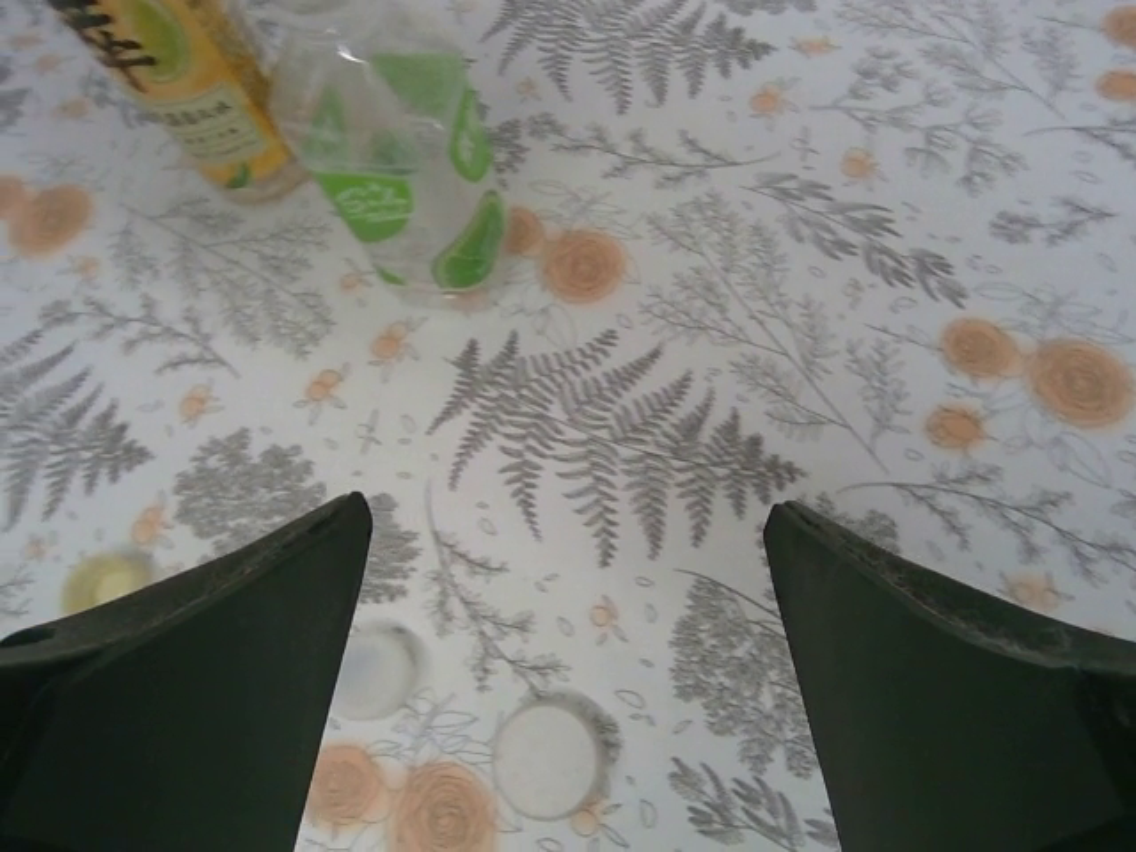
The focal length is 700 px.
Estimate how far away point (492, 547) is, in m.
0.286
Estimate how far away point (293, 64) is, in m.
0.214
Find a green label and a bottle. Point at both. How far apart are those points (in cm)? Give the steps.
Green label: at (471, 155), depth ≈ 25.6 cm
Bottle: at (174, 54), depth ≈ 27.6 cm
Gap across the image ≈ 13.1 cm
Depth gap = 27.6 − 25.6 = 2.0 cm
Total distance = √(gap across the image² + depth gap²) = √(13.1² + 2.0²) = 13.3 cm
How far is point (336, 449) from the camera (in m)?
0.309
